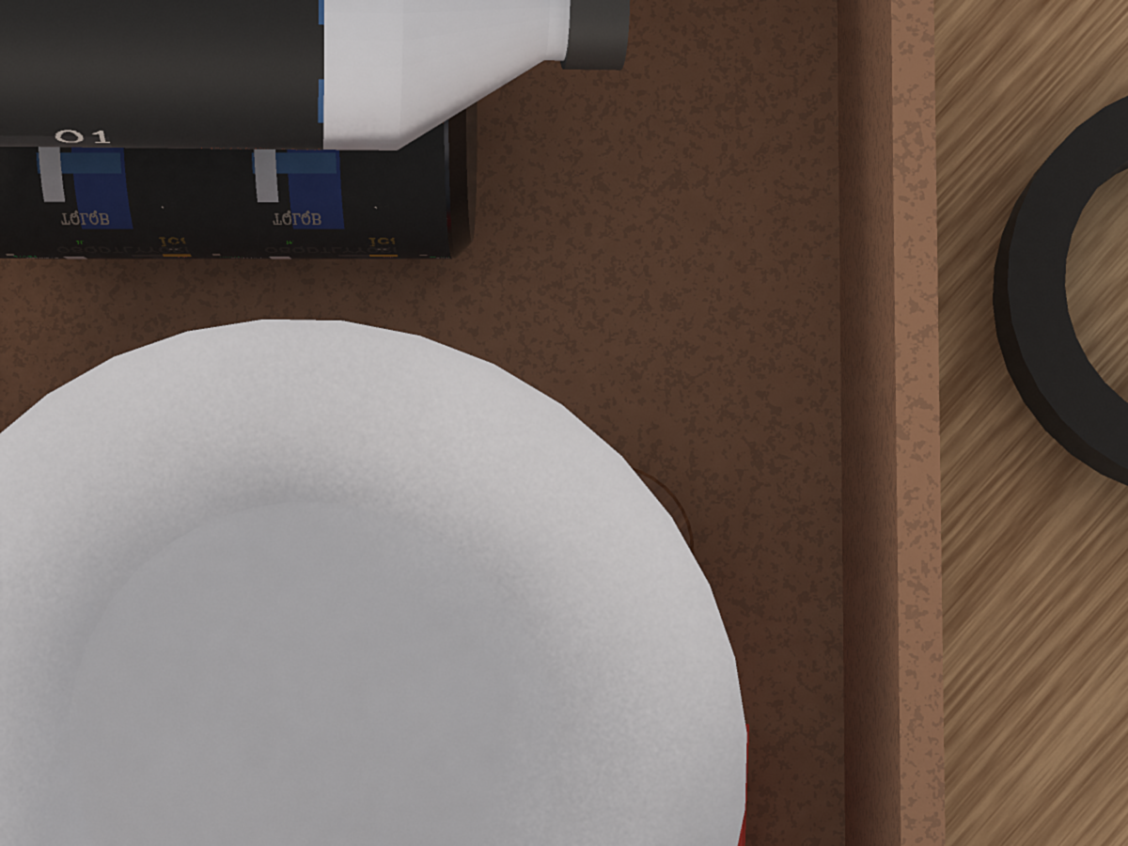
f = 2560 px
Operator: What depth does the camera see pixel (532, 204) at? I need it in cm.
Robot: I'd say 66.3 centimeters.
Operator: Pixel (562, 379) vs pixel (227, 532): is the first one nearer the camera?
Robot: No.
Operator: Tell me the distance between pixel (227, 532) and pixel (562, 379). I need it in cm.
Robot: My estimate is 12.9 centimeters.
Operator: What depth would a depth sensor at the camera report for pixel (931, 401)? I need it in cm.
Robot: I'd say 53.9 centimeters.
